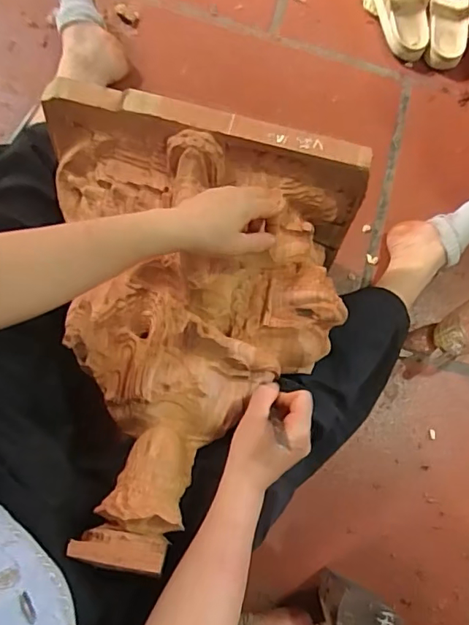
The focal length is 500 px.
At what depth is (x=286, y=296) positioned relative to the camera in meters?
0.587

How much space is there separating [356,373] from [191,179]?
326 millimetres

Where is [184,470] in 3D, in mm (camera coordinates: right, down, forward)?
(-51, 164, 513)

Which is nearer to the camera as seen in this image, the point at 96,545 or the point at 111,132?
the point at 96,545

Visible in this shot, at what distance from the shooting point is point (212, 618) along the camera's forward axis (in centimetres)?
39.5

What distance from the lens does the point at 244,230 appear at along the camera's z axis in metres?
0.561

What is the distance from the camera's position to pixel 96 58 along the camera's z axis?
84.7 cm

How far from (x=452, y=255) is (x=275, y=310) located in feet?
1.180

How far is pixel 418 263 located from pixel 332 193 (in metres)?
0.199

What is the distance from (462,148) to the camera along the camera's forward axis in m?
0.917

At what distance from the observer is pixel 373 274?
845 mm

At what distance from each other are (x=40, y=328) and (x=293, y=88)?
61.1 cm

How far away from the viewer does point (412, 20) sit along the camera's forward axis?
3.080 ft

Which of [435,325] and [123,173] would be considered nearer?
[123,173]

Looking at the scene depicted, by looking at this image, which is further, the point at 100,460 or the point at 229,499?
the point at 100,460

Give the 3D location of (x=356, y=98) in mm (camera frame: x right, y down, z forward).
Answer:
(221, -382, 927)

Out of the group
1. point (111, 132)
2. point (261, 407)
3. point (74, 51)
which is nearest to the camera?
point (261, 407)

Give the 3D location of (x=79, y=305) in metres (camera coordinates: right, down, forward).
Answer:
(-0.167, -0.006, 0.563)

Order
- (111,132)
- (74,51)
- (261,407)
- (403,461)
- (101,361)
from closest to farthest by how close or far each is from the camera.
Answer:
(261,407)
(101,361)
(111,132)
(403,461)
(74,51)

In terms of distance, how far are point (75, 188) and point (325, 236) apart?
352 mm

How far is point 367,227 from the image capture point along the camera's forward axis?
2.813ft

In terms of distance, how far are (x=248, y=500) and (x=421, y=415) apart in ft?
1.359

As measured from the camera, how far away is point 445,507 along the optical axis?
0.725 m
